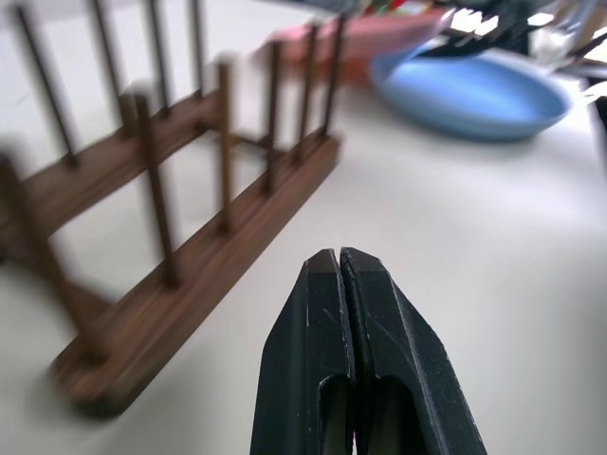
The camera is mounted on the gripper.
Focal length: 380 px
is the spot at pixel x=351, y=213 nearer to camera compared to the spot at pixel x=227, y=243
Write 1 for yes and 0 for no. 0
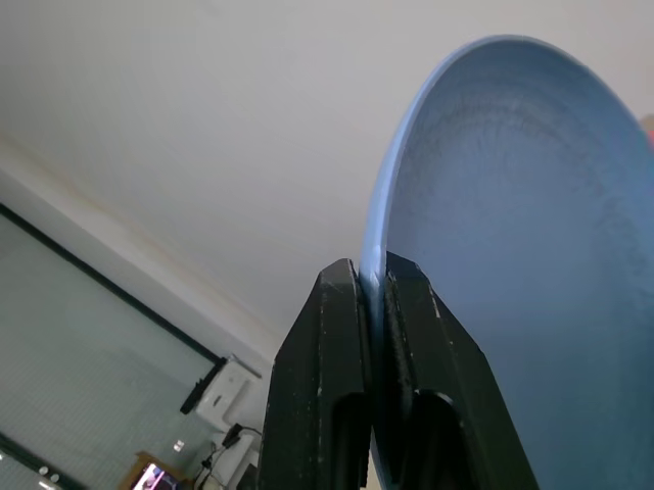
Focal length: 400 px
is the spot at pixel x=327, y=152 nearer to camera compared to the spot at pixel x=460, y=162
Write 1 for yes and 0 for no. 0
